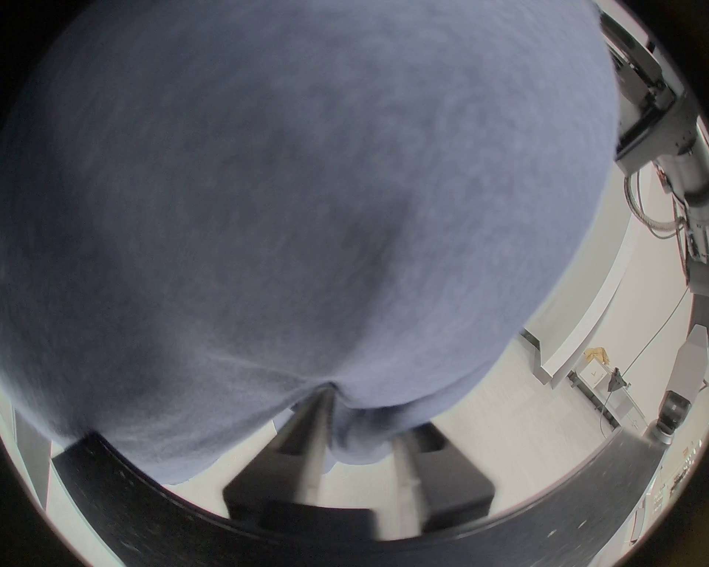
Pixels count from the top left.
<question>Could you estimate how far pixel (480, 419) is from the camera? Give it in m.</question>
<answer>0.594 metres.</answer>
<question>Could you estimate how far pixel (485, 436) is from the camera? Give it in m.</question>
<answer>0.519 metres.</answer>
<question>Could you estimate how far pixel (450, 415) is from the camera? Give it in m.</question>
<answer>0.578 metres.</answer>
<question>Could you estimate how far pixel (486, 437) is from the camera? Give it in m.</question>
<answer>0.519 metres.</answer>
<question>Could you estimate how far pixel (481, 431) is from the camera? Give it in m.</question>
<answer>0.540 metres.</answer>
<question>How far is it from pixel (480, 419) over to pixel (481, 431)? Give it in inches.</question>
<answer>2.4 inches.</answer>
